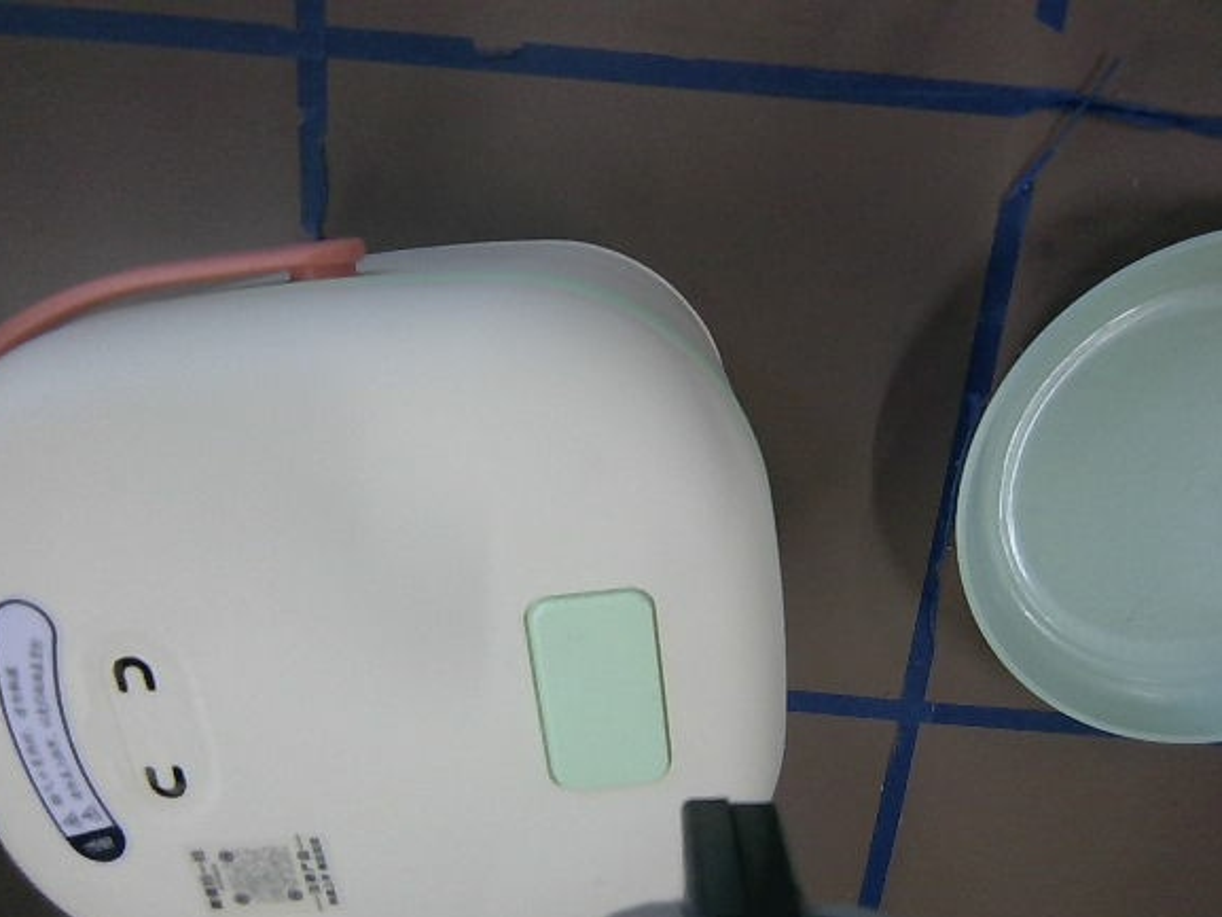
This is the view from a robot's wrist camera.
Distance of the button from the lens? Give it in mm. A rough figure will do. Just the number.
Answer:
197
narrower than 50 millimeters, the button?
Answer:
Yes
